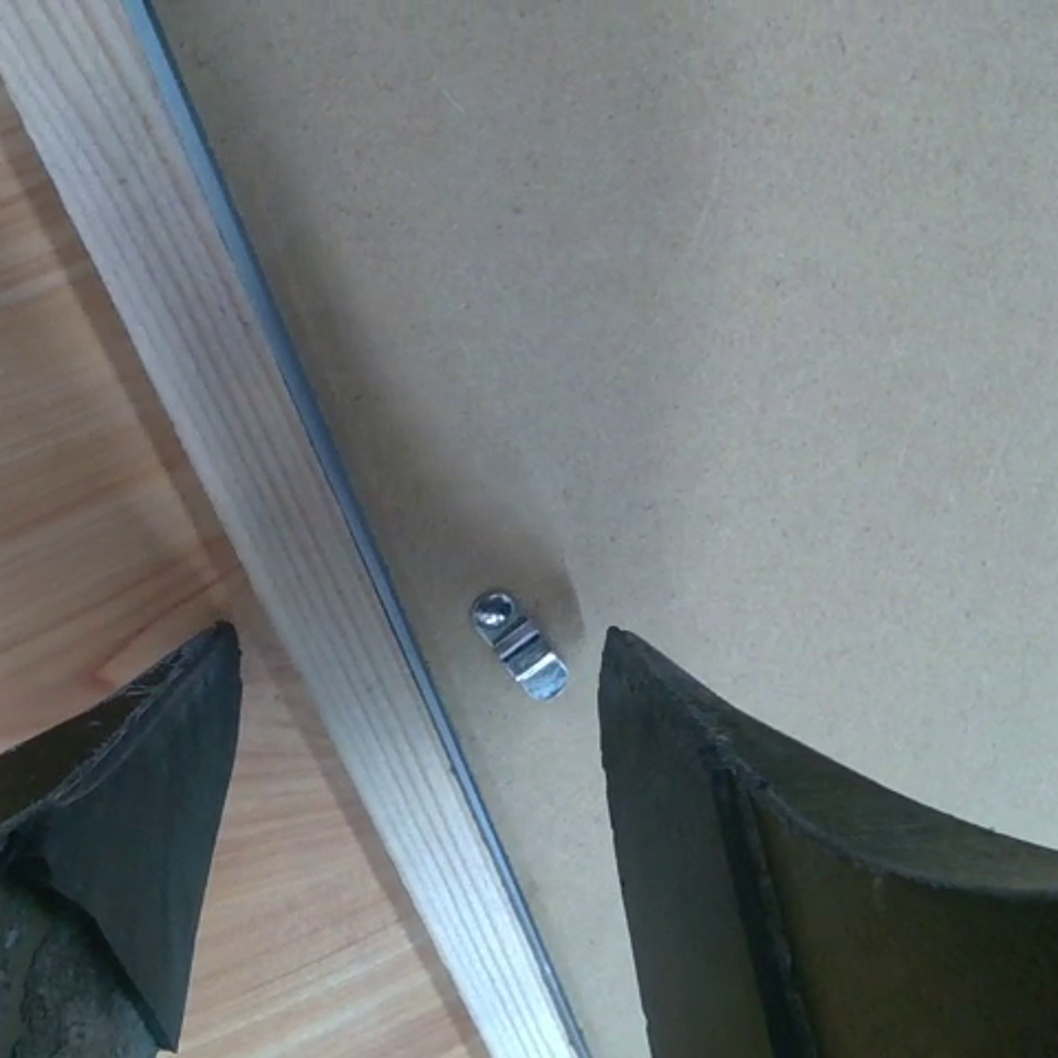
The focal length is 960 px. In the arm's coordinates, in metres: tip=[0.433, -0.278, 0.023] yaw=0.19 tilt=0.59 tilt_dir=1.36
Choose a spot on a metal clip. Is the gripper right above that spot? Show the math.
Metal clip: pixel (508, 629)
Going straight down, the gripper lands at: (408, 636)
Gap right in the picture ~ 0.017 m
Gap up in the picture ~ -0.001 m
Picture right, in the arm's axes = (cos(yaw), sin(yaw)) = (cos(0.19), sin(0.19)) = (0.982, 0.189)
Picture up, in the arm's axes = (-sin(yaw), cos(yaw)) = (-0.189, 0.982)
Move = gap right * picture right + gap up * picture up = 0.017 * (0.982, 0.189) + (-0.001) * (-0.189, 0.982) = (0.017, 0.002) m
New position = tip + move = (0.433, -0.278) + (0.017, 0.002) = (0.450, -0.276) m
Distance to move = sqrt(0.017**2 + 0.002**2) = 0.017 m
Lined up (within 0.02 m)? 0.017 < 0.02, so yes
